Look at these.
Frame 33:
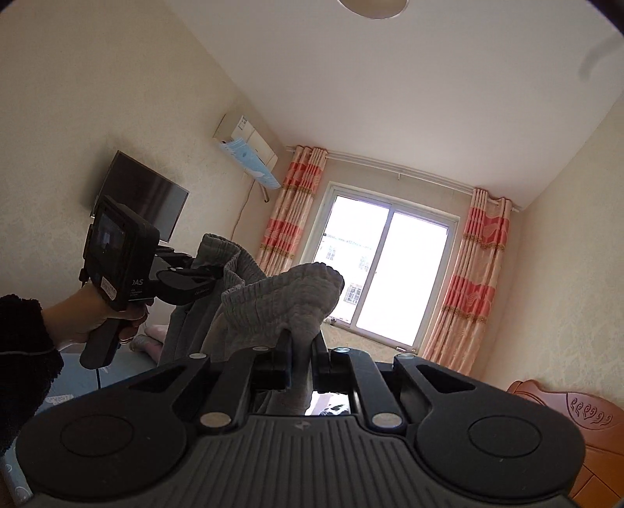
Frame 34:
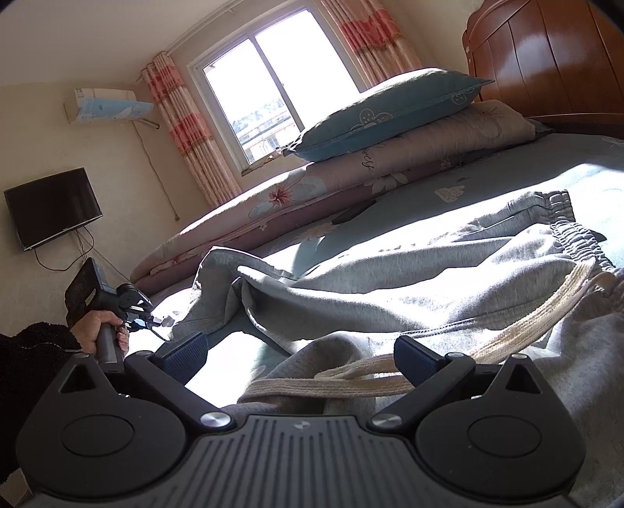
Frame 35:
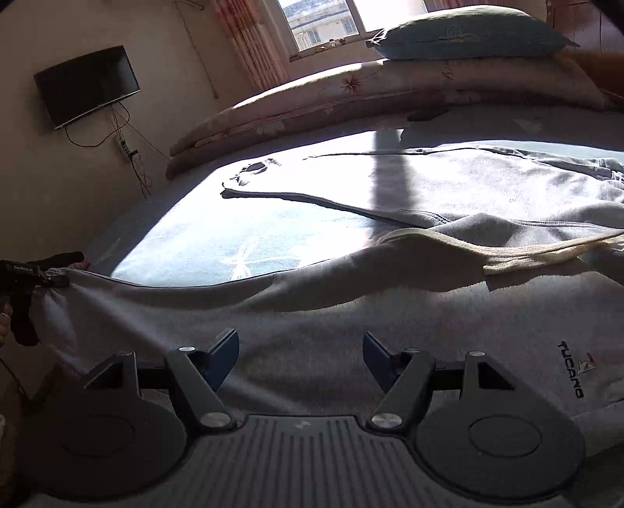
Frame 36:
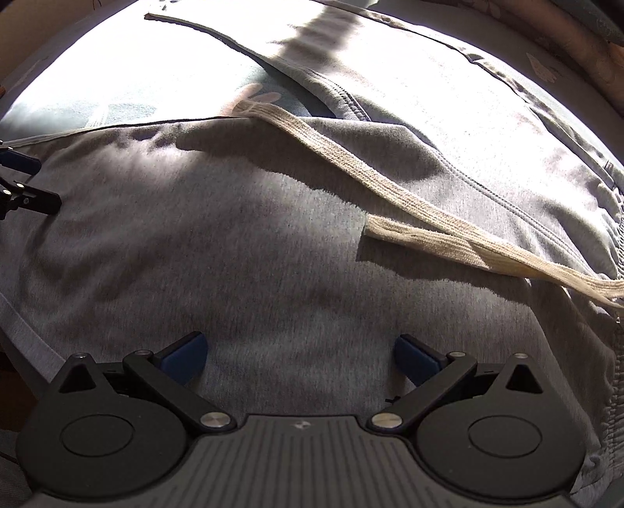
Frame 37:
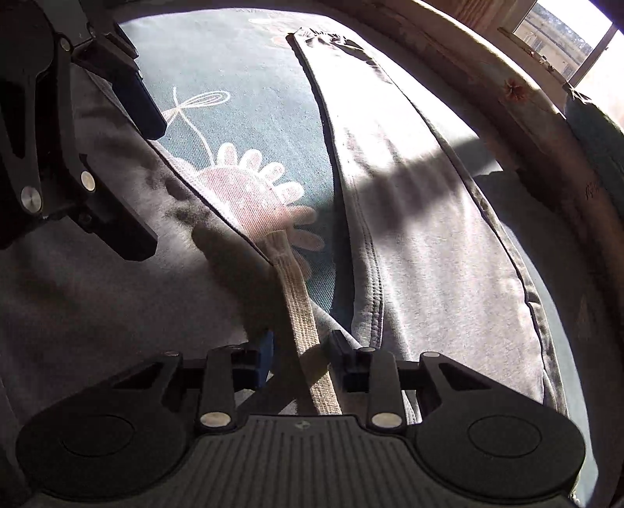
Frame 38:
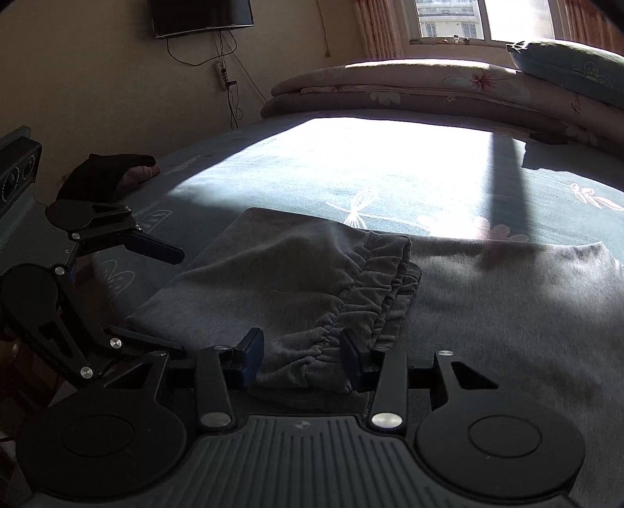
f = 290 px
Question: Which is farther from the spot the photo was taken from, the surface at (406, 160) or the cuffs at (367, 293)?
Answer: the surface at (406, 160)

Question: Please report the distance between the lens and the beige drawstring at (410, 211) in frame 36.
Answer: 0.16 m

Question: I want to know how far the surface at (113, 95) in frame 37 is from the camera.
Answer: 0.22 m

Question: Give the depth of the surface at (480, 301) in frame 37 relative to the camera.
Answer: 0.24 m

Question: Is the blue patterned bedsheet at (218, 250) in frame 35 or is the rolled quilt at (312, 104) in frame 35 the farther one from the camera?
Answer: the rolled quilt

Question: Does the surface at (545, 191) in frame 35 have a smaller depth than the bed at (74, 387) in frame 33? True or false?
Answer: true

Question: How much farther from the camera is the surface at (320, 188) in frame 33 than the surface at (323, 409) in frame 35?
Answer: 2.84 m

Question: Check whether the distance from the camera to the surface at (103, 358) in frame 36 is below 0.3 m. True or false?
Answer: true

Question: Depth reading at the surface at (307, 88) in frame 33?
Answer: 2.02 m

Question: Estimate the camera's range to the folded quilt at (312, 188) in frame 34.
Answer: 0.94 m

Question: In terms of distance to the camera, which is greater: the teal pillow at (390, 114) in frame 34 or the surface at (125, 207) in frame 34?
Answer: the surface at (125, 207) in frame 34

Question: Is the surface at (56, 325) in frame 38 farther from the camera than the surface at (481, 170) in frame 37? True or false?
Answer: false

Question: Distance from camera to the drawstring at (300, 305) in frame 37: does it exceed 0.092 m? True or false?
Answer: true

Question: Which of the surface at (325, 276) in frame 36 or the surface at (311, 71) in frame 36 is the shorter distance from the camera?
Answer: the surface at (325, 276) in frame 36

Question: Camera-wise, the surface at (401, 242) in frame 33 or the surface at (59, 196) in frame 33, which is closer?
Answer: the surface at (59, 196) in frame 33

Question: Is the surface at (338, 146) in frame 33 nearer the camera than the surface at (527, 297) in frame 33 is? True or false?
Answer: false

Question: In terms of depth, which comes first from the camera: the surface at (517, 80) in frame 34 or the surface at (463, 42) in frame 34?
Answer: the surface at (517, 80) in frame 34

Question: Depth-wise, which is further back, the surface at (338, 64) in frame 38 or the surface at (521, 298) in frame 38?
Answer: the surface at (338, 64) in frame 38

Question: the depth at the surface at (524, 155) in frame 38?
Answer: 0.42 m

